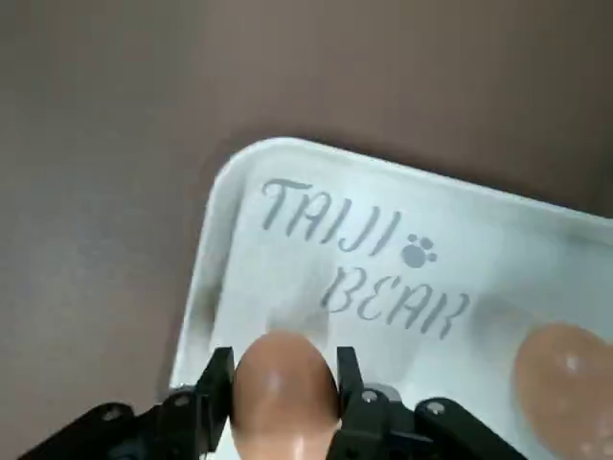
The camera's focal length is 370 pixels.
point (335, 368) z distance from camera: 7 in.
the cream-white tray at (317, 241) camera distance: 7 in.
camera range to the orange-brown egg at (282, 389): 5 in.
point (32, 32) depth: 7 in.
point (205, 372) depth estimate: 5 in.
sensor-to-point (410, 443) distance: 4 in.
